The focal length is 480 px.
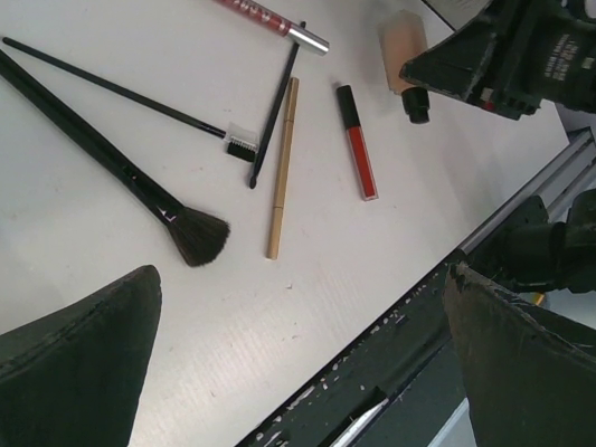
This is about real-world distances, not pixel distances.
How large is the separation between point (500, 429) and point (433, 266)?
37.3 centimetres

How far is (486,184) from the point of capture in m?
0.540

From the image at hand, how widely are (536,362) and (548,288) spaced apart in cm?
47.1

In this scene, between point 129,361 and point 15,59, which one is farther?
point 15,59

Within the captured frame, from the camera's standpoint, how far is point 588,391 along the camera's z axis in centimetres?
7.2

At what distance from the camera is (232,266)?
34.8cm

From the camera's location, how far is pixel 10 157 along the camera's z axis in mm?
278

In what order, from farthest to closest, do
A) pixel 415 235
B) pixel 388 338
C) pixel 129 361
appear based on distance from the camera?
pixel 415 235
pixel 388 338
pixel 129 361

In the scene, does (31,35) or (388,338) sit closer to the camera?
(31,35)

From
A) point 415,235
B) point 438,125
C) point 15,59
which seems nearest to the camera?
point 15,59

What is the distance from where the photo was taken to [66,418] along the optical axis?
0.302ft

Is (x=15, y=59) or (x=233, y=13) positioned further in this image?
(x=233, y=13)

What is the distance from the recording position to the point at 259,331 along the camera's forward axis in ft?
1.157

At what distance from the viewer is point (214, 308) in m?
0.335

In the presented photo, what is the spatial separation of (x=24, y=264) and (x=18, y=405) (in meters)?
0.227

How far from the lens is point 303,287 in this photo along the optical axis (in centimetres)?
38.0

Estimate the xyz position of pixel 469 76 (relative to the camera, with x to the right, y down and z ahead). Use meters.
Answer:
(0.131, -0.112, 0.363)

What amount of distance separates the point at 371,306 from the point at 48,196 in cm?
26.4

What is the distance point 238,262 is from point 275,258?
0.030 meters

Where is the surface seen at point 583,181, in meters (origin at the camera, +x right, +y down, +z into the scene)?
(0.404, -0.059, 0.668)

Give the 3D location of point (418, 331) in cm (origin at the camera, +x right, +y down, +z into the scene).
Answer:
(11.2, 10.0, 44.2)

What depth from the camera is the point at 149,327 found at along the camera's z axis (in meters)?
0.139

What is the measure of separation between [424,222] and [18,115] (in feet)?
1.149
